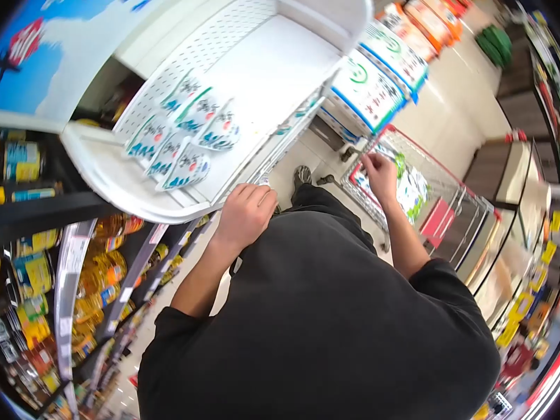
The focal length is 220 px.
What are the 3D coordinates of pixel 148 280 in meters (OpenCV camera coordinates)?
(-0.750, 0.396, 1.013)

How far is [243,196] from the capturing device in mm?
388

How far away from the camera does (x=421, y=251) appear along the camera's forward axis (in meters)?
0.400

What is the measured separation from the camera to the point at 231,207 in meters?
0.386

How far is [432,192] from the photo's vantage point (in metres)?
1.093

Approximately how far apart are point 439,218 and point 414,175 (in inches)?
11.36

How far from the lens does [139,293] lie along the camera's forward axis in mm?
1022

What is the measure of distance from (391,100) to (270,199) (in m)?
1.011

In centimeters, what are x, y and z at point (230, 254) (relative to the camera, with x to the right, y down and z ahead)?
(-9.2, 8.3, 39.1)

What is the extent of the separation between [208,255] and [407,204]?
3.293ft

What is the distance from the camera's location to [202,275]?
0.377 metres

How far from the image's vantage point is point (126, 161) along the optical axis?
38.8 cm

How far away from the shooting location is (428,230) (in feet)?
2.915

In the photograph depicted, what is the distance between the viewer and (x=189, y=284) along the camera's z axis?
379 millimetres

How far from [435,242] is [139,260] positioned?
1.337m

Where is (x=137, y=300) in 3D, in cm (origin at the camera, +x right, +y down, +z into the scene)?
(-88.8, 56.0, 103.4)
